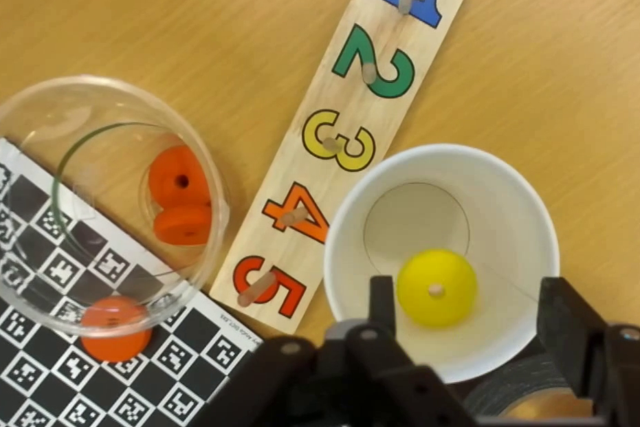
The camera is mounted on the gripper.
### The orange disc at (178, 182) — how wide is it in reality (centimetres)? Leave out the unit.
3.0

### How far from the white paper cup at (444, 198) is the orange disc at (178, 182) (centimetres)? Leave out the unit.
14.4

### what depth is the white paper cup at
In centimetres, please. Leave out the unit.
28.3

